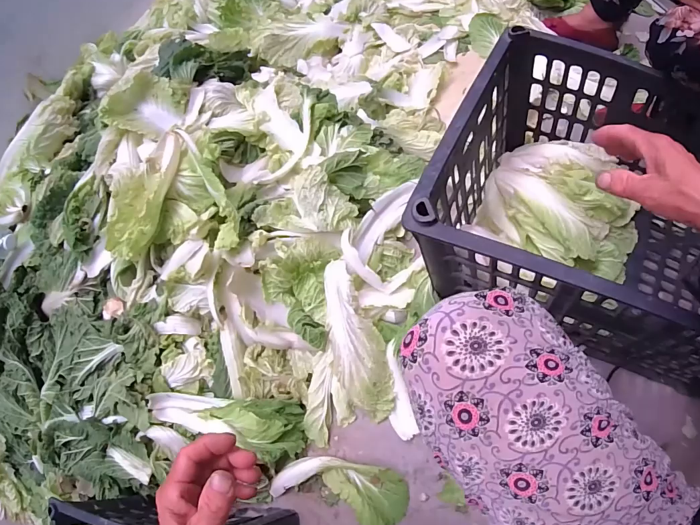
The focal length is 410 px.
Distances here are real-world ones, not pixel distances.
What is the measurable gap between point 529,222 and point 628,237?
0.624ft

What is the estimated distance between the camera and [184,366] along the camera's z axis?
0.617 m

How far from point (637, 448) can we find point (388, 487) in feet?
1.429

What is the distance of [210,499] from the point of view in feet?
0.786

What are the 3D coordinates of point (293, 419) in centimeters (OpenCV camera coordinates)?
(-10.0, 24.6, 62.7)

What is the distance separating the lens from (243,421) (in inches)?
23.04

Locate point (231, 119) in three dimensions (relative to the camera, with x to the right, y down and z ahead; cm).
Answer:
(-23.5, -27.0, 72.7)

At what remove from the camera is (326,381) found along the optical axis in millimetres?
637

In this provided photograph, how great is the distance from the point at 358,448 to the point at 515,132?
22.69 inches

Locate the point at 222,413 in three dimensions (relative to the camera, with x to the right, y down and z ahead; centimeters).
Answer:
(-21.4, 22.8, 60.7)

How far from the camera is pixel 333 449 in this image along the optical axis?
0.617 meters

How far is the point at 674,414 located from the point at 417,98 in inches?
30.23

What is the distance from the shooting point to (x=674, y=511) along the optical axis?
0.655 ft

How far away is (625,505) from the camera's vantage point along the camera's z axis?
200mm

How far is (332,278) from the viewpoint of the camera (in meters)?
0.635

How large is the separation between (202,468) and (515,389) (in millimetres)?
233

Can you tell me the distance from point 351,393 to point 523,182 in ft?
1.332

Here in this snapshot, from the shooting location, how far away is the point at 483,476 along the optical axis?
0.260m

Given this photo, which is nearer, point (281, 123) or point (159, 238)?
point (159, 238)
